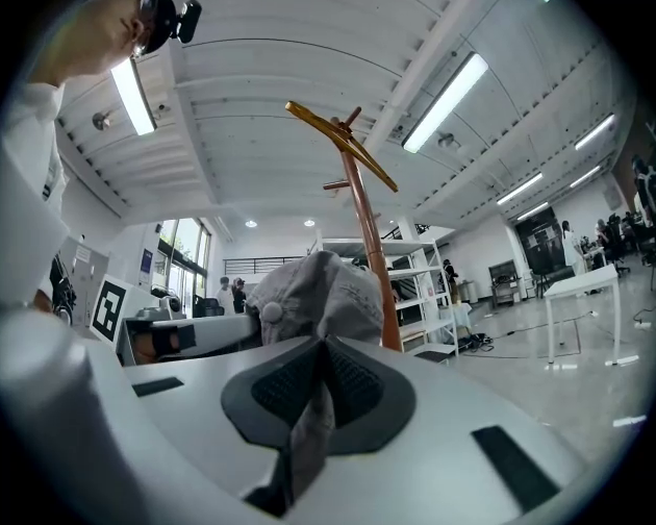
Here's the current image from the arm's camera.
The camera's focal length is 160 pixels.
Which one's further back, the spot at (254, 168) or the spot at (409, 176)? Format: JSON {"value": "spot at (409, 176)"}
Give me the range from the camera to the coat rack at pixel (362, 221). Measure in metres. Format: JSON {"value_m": 0.31}
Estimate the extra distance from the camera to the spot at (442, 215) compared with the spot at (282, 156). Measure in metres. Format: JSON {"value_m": 1.71}
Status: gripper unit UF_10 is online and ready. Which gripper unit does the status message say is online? The status message says unit UF_10 is online.
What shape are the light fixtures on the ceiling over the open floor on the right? They are long, narrow rectangles.
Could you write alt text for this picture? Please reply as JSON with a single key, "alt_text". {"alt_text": "Fisheye view from a gripper holding a grey cap in front of a wooden stand, in a bright white workshop with people in the background."}
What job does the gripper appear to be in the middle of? handling a cap near a wooden stand
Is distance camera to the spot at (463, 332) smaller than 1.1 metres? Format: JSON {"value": false}
